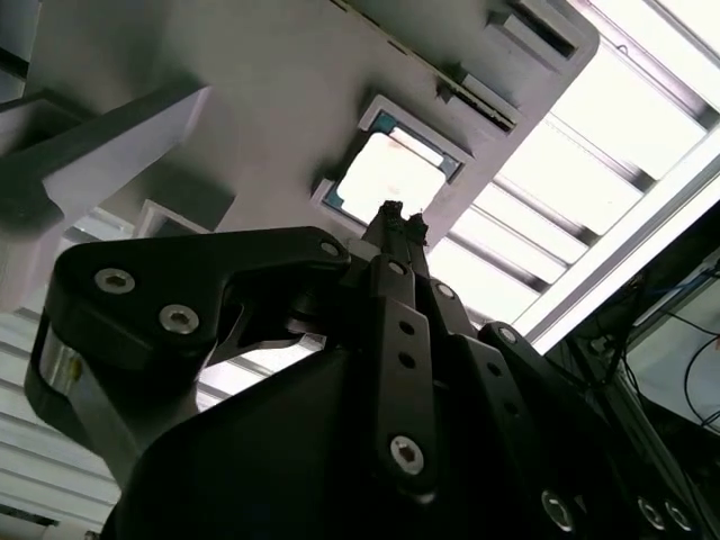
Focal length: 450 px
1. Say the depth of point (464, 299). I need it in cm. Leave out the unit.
28.2
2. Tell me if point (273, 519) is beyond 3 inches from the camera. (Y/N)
N
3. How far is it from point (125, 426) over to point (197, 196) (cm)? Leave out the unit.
17.7
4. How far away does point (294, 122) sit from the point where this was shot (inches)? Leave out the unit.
8.6
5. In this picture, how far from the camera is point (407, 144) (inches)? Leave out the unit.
8.3
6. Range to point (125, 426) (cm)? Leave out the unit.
6.5
